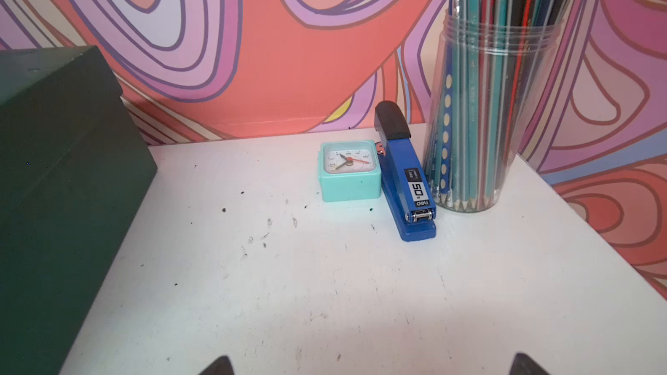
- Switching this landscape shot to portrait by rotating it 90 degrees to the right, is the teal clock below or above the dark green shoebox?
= below
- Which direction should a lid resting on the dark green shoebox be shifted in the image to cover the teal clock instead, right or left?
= right
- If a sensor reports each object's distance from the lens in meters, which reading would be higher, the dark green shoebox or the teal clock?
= the teal clock
